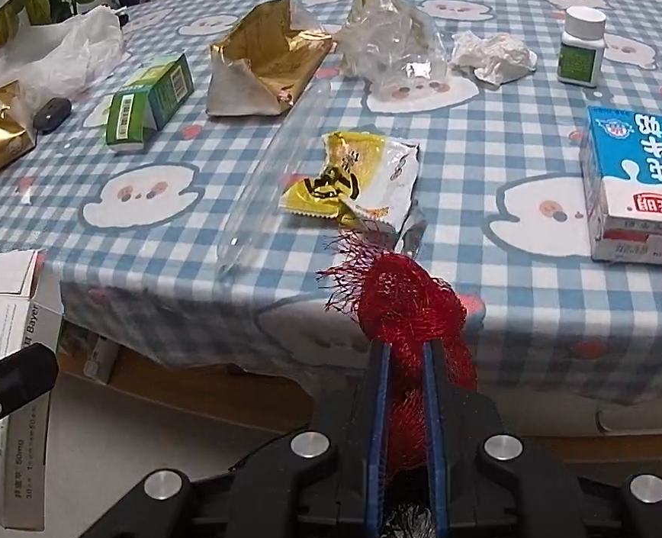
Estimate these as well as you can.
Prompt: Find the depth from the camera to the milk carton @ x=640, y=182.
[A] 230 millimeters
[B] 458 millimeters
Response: [A]

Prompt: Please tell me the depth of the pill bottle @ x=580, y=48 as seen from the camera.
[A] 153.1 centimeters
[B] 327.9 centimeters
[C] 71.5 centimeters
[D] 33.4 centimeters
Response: [D]

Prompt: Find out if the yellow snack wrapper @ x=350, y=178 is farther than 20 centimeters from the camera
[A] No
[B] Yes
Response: [B]

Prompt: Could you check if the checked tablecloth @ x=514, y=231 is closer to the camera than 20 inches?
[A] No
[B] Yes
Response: [B]

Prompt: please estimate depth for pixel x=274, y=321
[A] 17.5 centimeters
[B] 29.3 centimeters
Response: [B]

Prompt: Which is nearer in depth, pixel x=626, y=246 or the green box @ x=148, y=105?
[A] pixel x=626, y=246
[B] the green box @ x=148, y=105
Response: [A]

